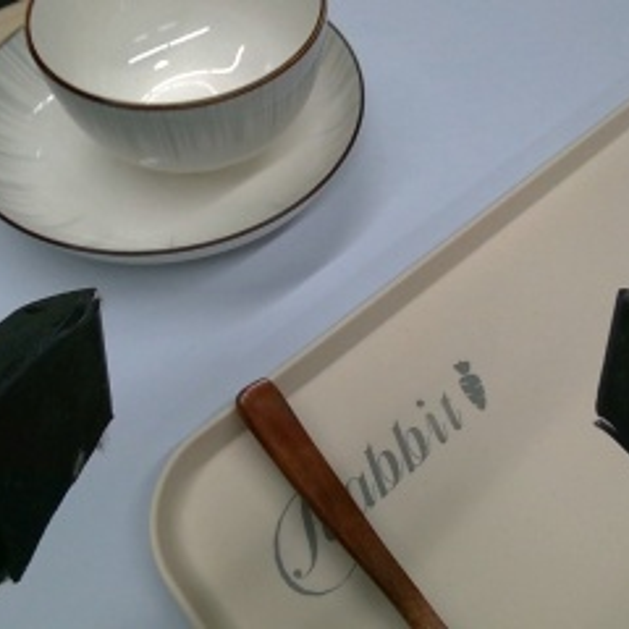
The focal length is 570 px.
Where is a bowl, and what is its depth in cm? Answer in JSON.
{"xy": [182, 74], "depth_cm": 26.2}
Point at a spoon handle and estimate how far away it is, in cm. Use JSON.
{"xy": [266, 412], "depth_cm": 20.1}
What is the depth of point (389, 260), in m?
0.25
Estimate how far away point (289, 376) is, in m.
0.21
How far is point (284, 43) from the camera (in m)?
0.24
